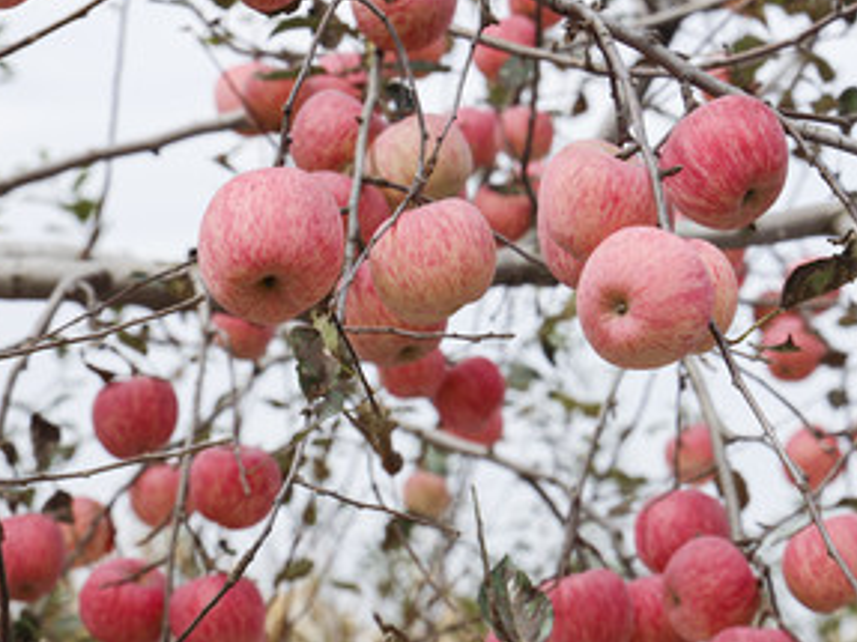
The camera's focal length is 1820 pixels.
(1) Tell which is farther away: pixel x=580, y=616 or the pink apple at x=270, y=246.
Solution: pixel x=580, y=616
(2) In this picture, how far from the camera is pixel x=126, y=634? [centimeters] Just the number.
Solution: 124.1
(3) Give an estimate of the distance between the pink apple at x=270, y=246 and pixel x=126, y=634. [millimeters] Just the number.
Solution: 446
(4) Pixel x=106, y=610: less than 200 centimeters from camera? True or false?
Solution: True.
